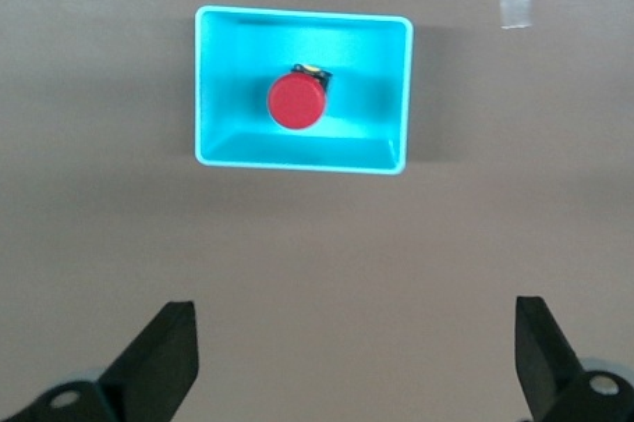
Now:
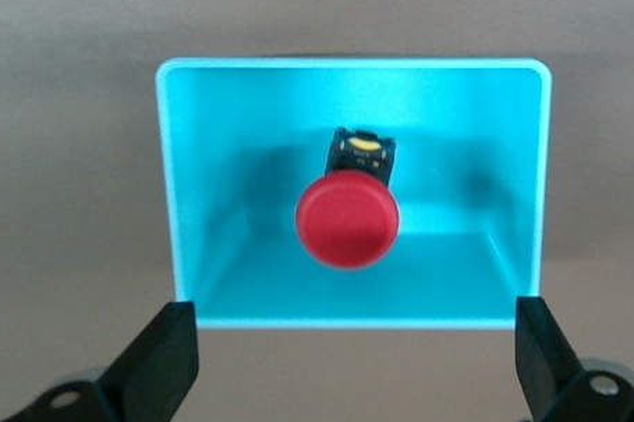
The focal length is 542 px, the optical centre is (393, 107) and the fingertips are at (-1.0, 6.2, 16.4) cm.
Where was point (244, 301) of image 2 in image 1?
[234, 154]
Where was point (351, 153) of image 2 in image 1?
[302, 72]
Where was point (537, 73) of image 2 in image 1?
[403, 25]
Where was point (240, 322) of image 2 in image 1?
[231, 163]
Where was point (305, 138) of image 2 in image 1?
[276, 71]
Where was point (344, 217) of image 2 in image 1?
[294, 97]
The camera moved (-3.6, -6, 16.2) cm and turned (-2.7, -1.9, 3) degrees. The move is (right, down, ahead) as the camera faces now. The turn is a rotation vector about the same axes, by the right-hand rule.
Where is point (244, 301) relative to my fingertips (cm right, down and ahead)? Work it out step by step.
Same point in image 1: (234, 154)
Lens distortion: small
Without the rotation = (234, 154) rotated by (2.7, 1.9, -3) degrees = (256, 136)
Parallax in y = 136 - 301 = -165 px
Pixels from centre = 136 - 107 = 29 px
Depth = (focal length * move down - pixels from centre * move ahead) / parallax = (542 * (-6) - 29 * 16.2) / (-165) = (-3252 - 469.8) / (-165) = -3721.8 / (-165) = 22.6 cm
Right of the camera = (x - centre x) * depth / focal length = (244 - 393) * 22.6 / 542 = -6.2 cm
Down from the camera = (y - centre y) * depth / focal length = (301 - 107) * 22.6 / 542 = 8.1 cm
From the fingertips = (right, down, depth) - fingertips = (-6.2, 8.1, 22.6) - (-1.0, 6.2, 16.4) = (-5.2, 1.9, 6.2) cm
Between the fingers? no
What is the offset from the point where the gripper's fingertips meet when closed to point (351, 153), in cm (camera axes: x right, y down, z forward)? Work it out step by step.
Same point in image 1: (302, 72)
Lens distortion: small
Without the rotation = (302, 72) rotated by (2.7, 1.9, -3) degrees = (318, 51)
Parallax in y = 51 - 153 = -102 px
Pixels from centre = 51 - 107 = -56 px
Depth = (focal length * move down - pixels from centre * move ahead) / parallax = (542 * (-6) - (-56) * 16.2) / (-102) = (-3252 - (-907.2)) / (-102) = -2344.8 / (-102) = 23.0 cm
Right of the camera = (x - centre x) * depth / focal length = (351 - 393) * 23.0 / 542 = -1.8 cm
Down from the camera = (y - centre y) * depth / focal length = (153 - 107) * 23.0 / 542 = 2.0 cm
From the fingertips = (right, down, depth) - fingertips = (-1.8, 2.0, 23.0) - (-1.0, 6.2, 16.4) = (-0.8, -4.2, 6.6) cm
Between the fingers? no
